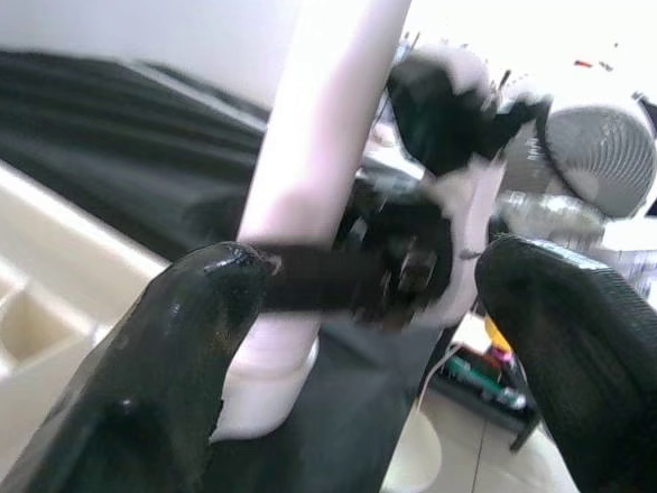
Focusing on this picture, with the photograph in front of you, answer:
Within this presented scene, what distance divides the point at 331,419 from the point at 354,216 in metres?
0.102

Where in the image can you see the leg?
[320, 163]

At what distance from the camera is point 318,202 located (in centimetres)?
18.6

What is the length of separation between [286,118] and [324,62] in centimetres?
2.7

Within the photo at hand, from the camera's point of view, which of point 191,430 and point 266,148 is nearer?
point 191,430

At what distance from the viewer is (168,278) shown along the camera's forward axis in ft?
0.241

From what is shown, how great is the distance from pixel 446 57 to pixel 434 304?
0.334 feet

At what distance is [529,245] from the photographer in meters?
0.086

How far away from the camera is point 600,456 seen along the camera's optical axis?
6.5cm

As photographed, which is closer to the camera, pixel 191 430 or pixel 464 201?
pixel 191 430

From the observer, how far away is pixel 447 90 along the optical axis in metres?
0.167

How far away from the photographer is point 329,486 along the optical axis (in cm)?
19.4

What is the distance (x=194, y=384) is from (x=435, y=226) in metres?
0.143

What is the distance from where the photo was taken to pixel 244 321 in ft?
0.297

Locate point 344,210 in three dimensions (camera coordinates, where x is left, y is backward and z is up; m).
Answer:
(-0.007, -0.199, 0.016)

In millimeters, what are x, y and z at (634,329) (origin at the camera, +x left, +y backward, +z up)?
(-43, -62, -12)

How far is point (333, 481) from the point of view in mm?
196
